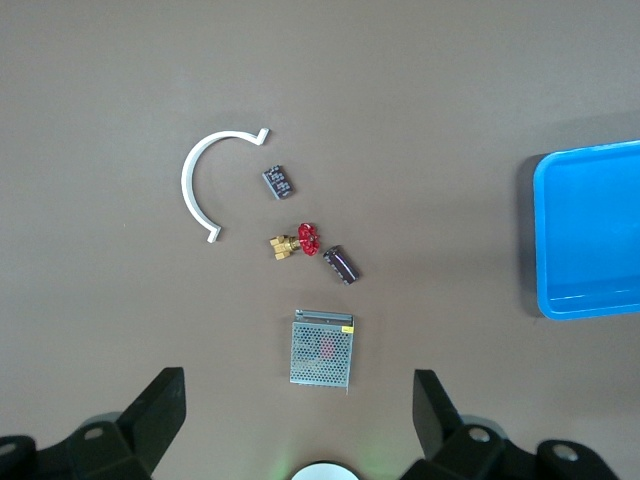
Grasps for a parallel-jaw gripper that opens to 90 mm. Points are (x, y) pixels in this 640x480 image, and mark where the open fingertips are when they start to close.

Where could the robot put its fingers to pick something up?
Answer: [[331, 271], [352, 255]]

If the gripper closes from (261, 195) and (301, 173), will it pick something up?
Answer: Yes

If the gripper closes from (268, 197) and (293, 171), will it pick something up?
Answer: Yes

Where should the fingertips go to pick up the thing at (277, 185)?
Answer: [[266, 189], [292, 174]]

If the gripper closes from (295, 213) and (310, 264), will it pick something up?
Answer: Yes

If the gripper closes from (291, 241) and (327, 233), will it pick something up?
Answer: Yes

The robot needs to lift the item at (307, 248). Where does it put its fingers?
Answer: [[295, 240], [322, 234]]

